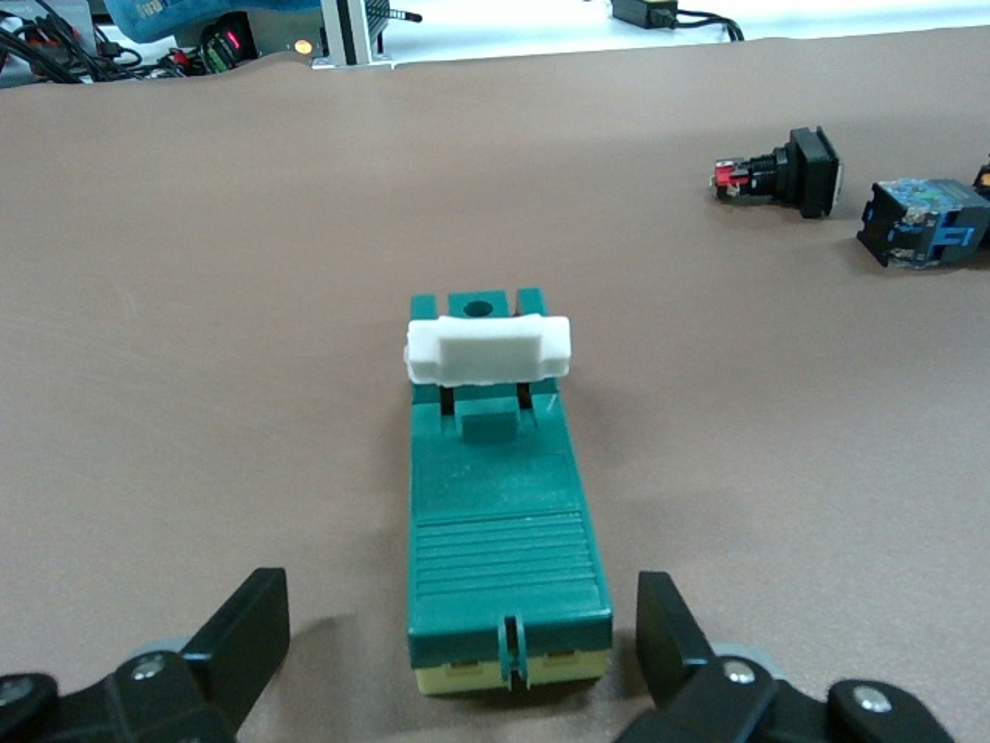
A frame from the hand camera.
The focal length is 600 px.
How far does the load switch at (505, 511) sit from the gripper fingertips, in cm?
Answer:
The load switch at (505, 511) lies roughly 3.8 cm from the fingertips.
